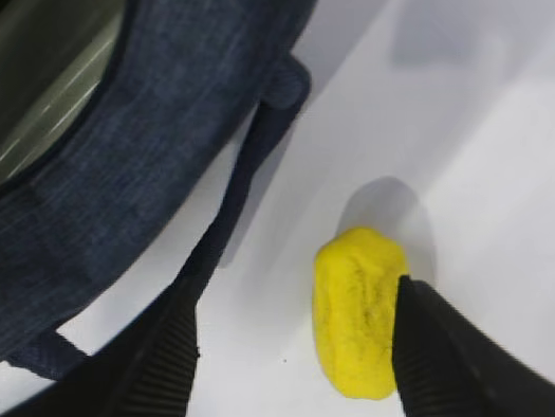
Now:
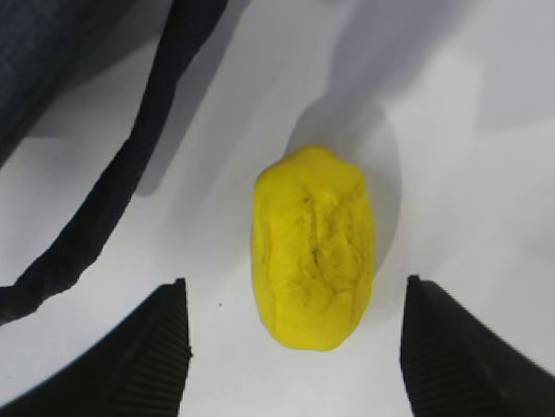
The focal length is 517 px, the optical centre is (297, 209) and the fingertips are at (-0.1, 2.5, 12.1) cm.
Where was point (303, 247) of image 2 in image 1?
[356, 310]
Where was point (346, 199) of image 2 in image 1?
[390, 270]
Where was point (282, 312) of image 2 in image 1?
[341, 365]
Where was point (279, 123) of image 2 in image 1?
[334, 208]
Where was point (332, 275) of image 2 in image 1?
[381, 334]
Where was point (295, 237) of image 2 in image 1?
[349, 302]
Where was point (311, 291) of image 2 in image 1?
[364, 347]
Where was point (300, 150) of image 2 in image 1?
[351, 230]
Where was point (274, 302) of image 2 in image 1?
[334, 356]
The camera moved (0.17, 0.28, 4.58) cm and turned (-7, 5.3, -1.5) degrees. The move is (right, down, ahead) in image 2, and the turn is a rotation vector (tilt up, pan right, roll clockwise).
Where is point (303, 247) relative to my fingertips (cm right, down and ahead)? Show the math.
In image 1: (356, 310)
Lens distortion: small
Without the rotation = (356, 310) rotated by (7, -5.3, 1.5) degrees = (306, 246)
Shift in x = 306 − 303 = 3 px, too small to triangulate
Estimated depth ≈ 17.1 cm
Right of the camera = (x − centre x) × depth ÷ focal length = (303 − 297) × 17.1 ÷ 517 = 0.2 cm
Down from the camera = (y − centre y) × depth ÷ focal length = (247 − 209) × 17.1 ÷ 517 = 1.3 cm
Offset = (right, down, depth) − fingertips = (0.2, 1.3, 17.1) − (-0.1, 2.5, 12.1) = (0.3, -1.2, 5.0) cm
Would closing now pinch that exact spot? no
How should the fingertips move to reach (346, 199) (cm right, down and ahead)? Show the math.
In image 1: (390, 270)
Lens distortion: small
Without the rotation = (390, 270) rotated by (7, -5.3, 1.5) degrees = (340, 208)
Shift in y = 208 − 199 = 9 px, too small to triangulate
Estimated depth ≈ 17.4 cm
Right of the camera = (x − centre x) × depth ÷ focal length = (346 − 297) × 17.4 ÷ 517 = 1.6 cm
Down from the camera = (y − centre y) × depth ÷ focal length = (199 − 209) × 17.4 ÷ 517 = -0.3 cm
Offset = (right, down, depth) − fingertips = (1.6, -0.3, 17.4) − (-0.1, 2.5, 12.1) = (1.7, -2.8, 5.3) cm
Would closing now pinch that exact spot? no
